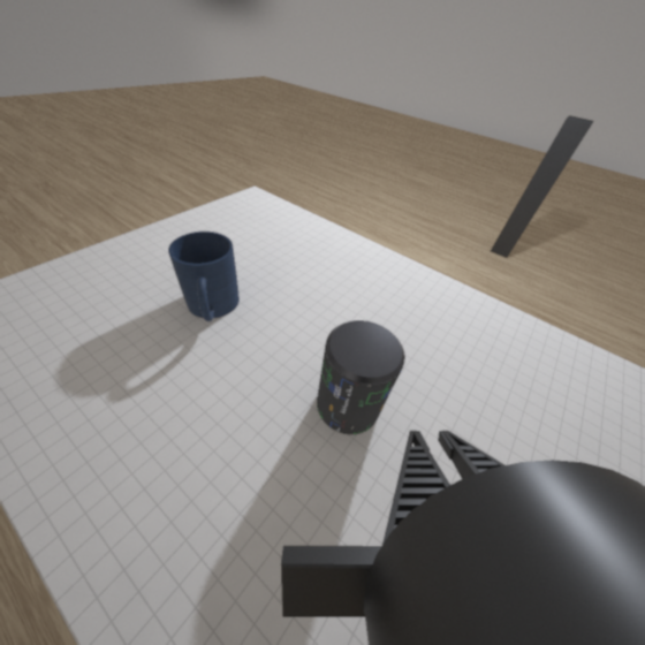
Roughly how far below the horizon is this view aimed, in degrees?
46 deg
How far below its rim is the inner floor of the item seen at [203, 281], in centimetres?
9cm
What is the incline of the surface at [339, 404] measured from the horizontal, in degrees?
90 deg
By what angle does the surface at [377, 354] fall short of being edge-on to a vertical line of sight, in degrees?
90 deg
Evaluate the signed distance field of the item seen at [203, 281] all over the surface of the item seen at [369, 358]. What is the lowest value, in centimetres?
16cm
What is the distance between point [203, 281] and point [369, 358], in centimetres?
22cm
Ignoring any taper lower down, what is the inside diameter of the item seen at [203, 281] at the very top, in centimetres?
7cm
